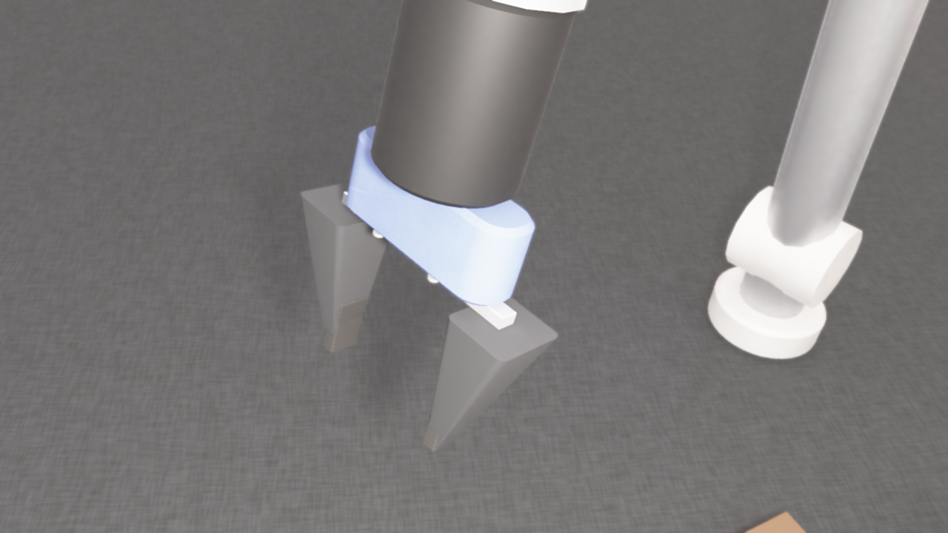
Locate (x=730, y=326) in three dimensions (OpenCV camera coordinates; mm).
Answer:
(250, 58, 803)

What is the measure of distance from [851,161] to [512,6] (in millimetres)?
503

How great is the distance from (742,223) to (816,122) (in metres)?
0.137

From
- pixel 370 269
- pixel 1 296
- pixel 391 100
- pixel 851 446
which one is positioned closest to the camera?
pixel 391 100

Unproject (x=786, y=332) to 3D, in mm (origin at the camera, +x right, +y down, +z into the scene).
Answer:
(296, 62, 782)

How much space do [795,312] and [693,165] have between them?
328 millimetres

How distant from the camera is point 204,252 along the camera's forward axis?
0.853 metres

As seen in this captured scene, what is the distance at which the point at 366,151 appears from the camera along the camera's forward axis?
32.6 cm

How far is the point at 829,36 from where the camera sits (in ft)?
2.001

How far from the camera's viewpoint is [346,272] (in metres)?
0.363

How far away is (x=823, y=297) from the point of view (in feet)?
2.563

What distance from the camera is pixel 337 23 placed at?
4.315 ft

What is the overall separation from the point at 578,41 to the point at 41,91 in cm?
79.4

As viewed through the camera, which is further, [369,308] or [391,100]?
[369,308]

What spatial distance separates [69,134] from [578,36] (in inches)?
30.79

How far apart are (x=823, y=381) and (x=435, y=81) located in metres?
0.642

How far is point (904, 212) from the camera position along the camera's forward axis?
1028 mm

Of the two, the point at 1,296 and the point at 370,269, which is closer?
the point at 370,269

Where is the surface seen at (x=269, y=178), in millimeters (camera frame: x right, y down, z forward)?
(-239, -103, 966)

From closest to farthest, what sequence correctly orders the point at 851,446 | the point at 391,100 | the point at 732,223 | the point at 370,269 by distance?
the point at 391,100, the point at 370,269, the point at 851,446, the point at 732,223

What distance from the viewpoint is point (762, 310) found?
0.797 metres

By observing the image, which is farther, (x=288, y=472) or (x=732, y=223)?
(x=732, y=223)

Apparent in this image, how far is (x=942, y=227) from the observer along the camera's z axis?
1.008 metres
